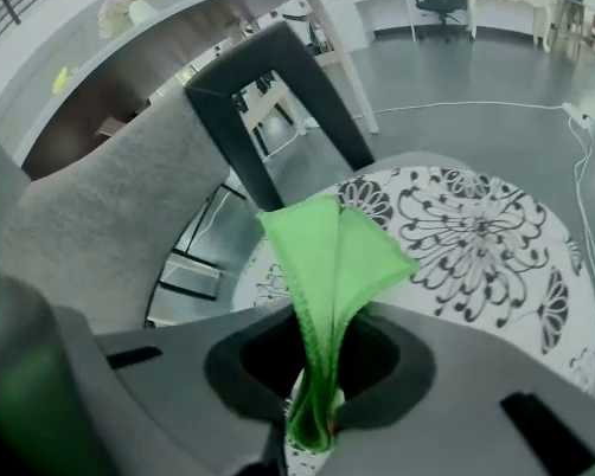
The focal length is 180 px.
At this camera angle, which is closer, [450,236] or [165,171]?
[450,236]

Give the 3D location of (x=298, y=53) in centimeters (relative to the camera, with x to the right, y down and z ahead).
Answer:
(-0.5, -15.5, 10.6)

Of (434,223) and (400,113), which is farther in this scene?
(400,113)

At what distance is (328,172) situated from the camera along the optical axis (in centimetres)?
82.8

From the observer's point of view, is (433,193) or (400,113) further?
(400,113)

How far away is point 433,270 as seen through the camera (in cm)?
12.6

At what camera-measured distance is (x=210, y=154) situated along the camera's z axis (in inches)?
6.77

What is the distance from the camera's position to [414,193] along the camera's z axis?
0.15 metres

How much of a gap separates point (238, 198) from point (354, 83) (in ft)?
2.98

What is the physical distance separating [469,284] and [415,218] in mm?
75

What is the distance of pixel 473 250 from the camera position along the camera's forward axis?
108mm

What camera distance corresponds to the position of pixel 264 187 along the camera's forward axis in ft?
0.78

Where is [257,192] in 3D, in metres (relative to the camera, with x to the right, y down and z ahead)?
(-0.056, -0.062, 0.240)

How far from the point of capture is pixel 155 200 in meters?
0.16

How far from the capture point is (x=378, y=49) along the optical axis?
3.951 ft

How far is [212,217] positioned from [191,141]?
1.10 metres

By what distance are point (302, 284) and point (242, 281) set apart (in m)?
0.15
